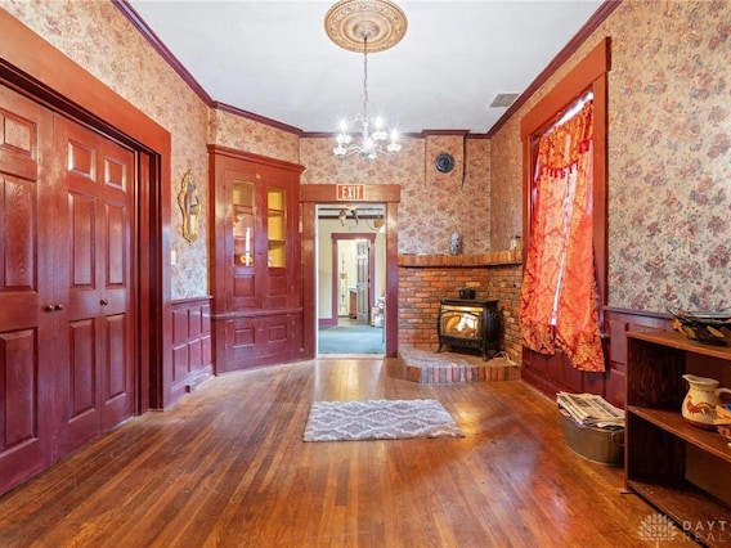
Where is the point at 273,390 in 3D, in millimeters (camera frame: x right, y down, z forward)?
(-895, 1134, 3623)

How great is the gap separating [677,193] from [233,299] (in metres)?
4.04

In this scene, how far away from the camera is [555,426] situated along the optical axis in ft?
8.93

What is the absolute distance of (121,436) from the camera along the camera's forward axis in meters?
2.59

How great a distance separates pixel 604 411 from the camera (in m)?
2.34

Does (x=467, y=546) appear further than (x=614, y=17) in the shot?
No

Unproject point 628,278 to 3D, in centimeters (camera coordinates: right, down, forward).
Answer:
(174, 3, 243)

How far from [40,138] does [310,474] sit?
2.43 meters

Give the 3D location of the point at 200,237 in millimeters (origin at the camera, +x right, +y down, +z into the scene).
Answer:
(-1754, -390, 3959)

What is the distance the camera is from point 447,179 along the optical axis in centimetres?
499

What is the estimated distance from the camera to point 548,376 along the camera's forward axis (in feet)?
11.1

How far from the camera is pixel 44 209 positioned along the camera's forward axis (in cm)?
213

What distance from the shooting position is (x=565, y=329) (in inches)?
117

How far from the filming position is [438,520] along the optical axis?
5.54 ft

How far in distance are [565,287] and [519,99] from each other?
88.0 inches

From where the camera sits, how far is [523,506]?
179 centimetres

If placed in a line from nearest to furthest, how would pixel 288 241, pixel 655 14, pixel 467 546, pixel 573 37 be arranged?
pixel 467 546 → pixel 655 14 → pixel 573 37 → pixel 288 241

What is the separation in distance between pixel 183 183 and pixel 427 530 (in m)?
3.47

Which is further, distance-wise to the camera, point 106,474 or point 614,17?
point 614,17

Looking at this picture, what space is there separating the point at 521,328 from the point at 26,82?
4099mm

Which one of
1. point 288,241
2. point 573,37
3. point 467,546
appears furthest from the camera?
point 288,241

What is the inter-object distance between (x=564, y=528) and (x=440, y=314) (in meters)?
2.98
